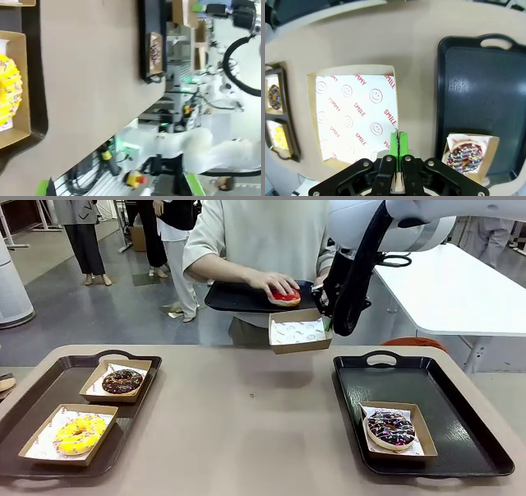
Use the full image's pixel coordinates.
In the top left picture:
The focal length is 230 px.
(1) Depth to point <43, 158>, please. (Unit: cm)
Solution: I'd say 39.1 cm.
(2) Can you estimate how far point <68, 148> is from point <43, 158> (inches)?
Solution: Approximately 3.0 in.
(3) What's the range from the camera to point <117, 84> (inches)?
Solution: The depth is 26.4 in.
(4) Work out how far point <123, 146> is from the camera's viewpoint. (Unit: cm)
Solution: It's roughly 102.0 cm from the lens.
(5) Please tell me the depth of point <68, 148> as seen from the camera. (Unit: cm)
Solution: 46.1 cm.
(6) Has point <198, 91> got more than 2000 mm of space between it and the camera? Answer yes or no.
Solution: yes
